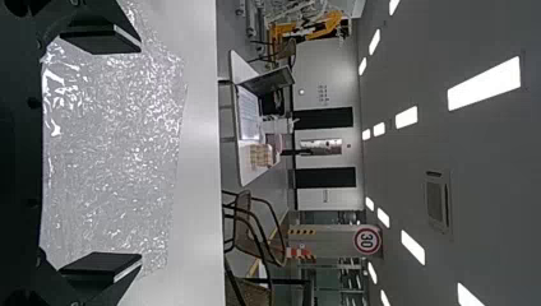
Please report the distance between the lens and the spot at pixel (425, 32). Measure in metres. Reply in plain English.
The distance from the camera to the spot at pixel (425, 32) is 4.152 m.
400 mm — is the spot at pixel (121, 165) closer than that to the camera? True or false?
true
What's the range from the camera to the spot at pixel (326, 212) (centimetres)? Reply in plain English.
The estimated depth of the spot at pixel (326, 212) from the camera is 915.7 cm.
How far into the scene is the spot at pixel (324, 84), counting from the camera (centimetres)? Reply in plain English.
The z-distance from the camera to the spot at pixel (324, 84) is 866.6 cm.
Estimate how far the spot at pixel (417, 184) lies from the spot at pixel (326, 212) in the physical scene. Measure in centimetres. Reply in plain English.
The vector from the spot at pixel (326, 212) to the spot at pixel (417, 184) has a length of 472.4 cm.
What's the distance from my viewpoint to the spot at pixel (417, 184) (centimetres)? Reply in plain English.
The distance from the camera to the spot at pixel (417, 184) is 472.5 cm.
